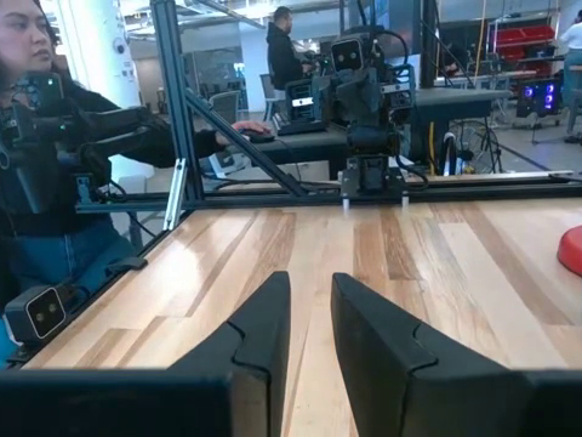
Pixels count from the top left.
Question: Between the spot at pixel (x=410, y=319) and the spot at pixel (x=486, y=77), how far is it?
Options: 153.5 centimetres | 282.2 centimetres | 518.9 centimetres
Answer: 518.9 centimetres

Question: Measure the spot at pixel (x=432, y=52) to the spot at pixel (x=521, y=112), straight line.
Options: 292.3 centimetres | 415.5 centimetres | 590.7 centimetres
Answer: 415.5 centimetres

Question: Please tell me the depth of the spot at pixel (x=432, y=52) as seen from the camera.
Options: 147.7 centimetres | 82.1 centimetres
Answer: 147.7 centimetres

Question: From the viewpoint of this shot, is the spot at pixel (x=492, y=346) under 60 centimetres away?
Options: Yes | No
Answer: Yes

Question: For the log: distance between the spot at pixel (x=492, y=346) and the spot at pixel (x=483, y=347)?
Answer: 0.9 centimetres

